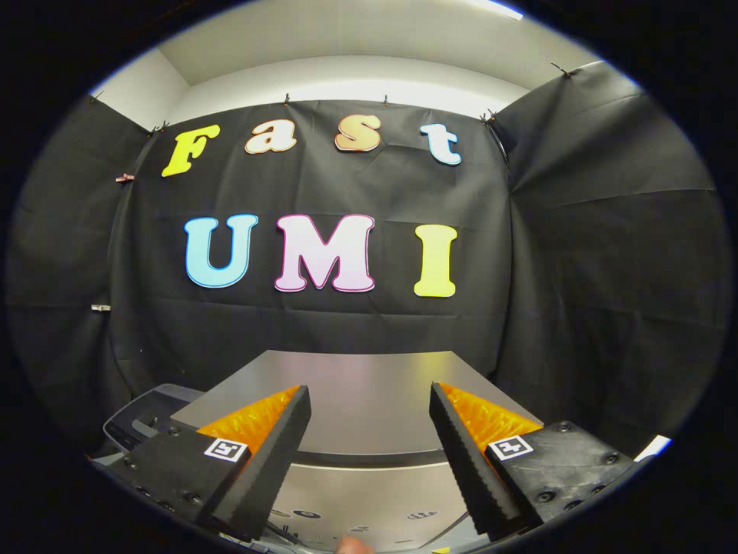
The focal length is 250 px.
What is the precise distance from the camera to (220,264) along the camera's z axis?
2.727 feet

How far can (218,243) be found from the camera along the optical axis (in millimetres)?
834

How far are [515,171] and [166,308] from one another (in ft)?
5.372

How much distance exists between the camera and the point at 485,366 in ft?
2.919

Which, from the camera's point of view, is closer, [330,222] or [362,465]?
[362,465]

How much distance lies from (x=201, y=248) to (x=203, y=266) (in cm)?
8.1

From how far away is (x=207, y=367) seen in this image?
0.778 metres

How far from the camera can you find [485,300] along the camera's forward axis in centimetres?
91.2

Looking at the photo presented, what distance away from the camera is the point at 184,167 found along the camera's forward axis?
2.660 feet

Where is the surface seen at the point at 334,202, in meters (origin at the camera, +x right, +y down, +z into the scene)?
(-0.128, -0.319, 0.901)

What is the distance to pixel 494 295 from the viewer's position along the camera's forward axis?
0.914m

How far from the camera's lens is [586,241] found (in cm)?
59.9

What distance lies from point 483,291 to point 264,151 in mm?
1114

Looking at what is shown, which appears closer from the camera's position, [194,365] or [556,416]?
[556,416]

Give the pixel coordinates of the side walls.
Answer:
(605, 269)

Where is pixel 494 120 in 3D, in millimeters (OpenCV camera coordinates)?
(656, -964, 954)

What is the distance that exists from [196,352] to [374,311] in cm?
73.4

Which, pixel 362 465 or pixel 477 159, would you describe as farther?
pixel 477 159
